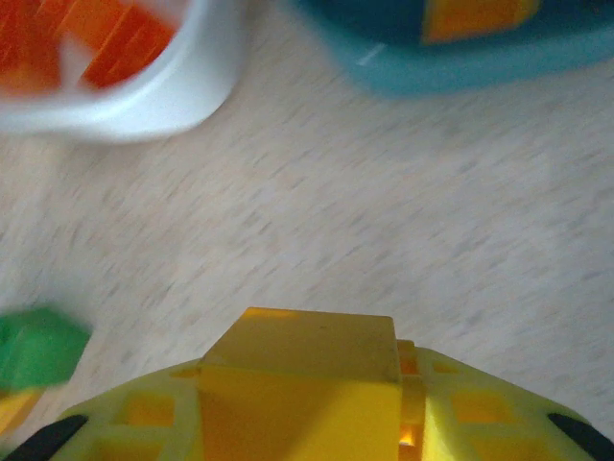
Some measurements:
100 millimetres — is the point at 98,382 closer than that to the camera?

No.

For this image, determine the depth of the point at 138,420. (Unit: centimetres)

Maybe 6.4 centimetres.

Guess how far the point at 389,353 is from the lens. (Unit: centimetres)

The depth is 7.5 centimetres.

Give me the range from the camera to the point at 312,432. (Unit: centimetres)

6.9 centimetres from the camera.

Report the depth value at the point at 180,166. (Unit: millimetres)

Roughly 190 millimetres.

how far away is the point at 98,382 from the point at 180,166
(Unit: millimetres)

Looks like 121 millimetres.

